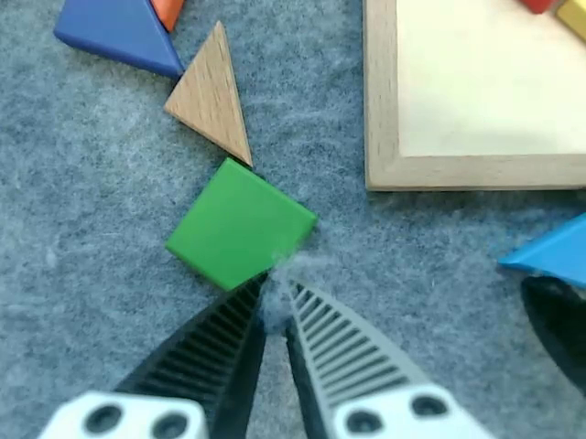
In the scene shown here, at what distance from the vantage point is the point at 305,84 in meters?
0.142

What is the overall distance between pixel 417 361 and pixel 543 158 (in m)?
0.075

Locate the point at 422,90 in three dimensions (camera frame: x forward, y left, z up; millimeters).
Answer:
(137, -43, 43)

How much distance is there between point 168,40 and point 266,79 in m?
0.034

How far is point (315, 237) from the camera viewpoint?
0.450ft

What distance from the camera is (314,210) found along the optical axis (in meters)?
0.138

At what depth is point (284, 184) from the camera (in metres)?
0.139

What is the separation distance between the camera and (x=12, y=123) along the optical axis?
14.7 centimetres

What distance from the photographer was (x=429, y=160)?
0.425 ft

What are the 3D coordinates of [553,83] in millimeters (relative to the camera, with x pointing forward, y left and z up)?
(134, -84, 44)

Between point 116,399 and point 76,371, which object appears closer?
point 116,399

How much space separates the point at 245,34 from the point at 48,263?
0.342ft

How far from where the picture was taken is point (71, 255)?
0.142 m

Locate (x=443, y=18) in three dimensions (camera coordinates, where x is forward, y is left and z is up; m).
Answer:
(0.139, -0.050, 0.067)

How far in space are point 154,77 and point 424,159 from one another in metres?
0.096

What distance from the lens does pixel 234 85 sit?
0.446ft

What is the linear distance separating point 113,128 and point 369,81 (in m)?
0.089

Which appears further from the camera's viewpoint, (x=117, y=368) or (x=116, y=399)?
(x=117, y=368)

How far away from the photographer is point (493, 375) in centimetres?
13.0

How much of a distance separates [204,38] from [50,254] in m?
0.092

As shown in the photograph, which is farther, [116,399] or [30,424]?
[30,424]
